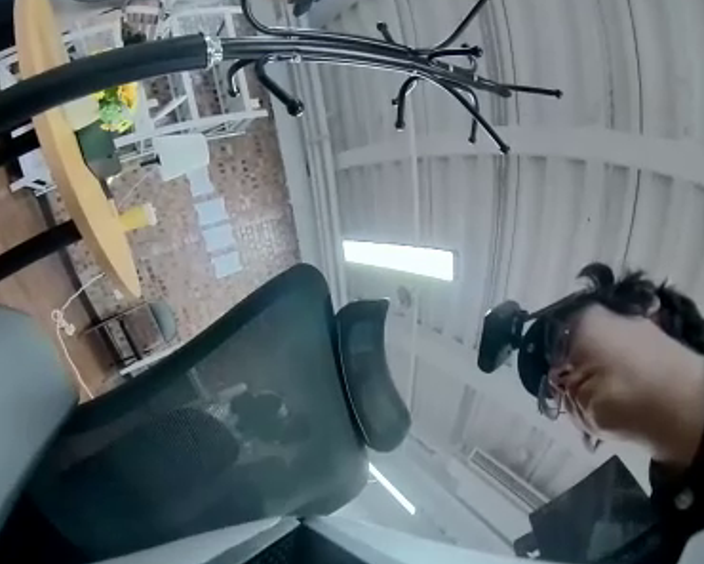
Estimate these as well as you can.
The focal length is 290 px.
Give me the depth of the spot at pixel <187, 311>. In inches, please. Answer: 87.4 in
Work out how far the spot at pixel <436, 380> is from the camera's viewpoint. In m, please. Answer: 2.577 m
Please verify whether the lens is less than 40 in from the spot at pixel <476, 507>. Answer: no
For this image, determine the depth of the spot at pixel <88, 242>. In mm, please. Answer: 387 mm
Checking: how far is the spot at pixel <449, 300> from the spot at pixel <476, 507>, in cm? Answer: 183.3 cm
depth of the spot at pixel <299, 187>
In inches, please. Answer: 106.6 in
